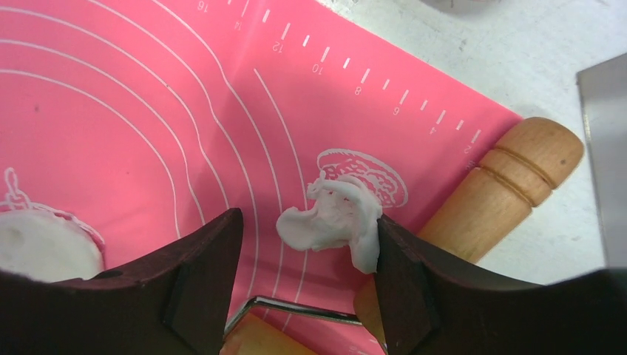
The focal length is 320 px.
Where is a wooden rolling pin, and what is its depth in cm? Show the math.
Position in the image: (531, 160)
Endpoints: (477, 166), (527, 216)
Apparent size = √((527 - 477)² + (216 - 166)²) = 71 px
Physical size ≈ 2.7 cm
Depth = focal length × physical size / apparent size = 320 × 2.7 / 71 = 12.2 cm
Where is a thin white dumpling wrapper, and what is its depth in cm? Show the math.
Position in the image: (336, 225)
Endpoints: (325, 248), (350, 175)
Apparent size = √((350 - 325)² + (248 - 175)²) = 77 px
Physical size ≈ 3.6 cm
Depth = focal length × physical size / apparent size = 320 × 3.6 / 77 = 15.0 cm
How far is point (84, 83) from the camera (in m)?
0.132
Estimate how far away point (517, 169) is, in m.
0.124
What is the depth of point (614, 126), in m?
0.148
